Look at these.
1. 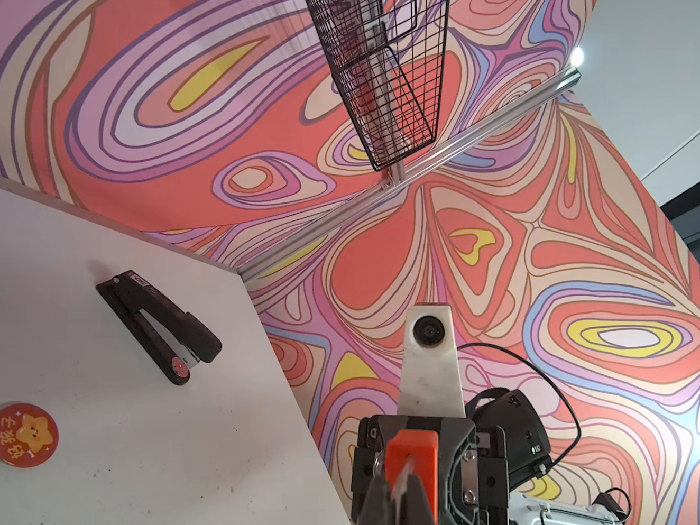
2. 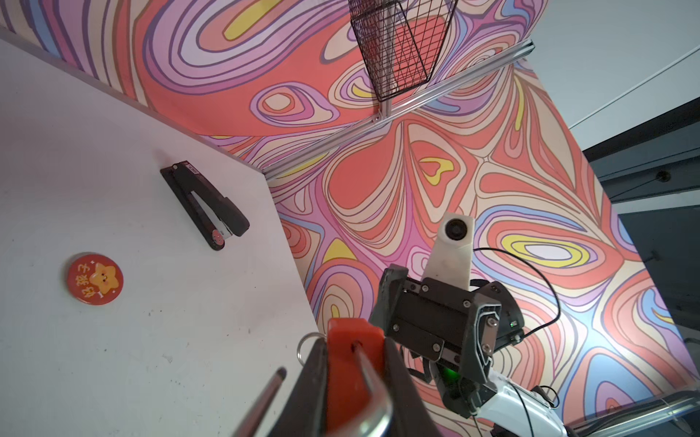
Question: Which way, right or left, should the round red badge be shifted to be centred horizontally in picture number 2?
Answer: right

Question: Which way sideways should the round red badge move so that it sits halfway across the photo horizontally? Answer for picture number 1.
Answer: right

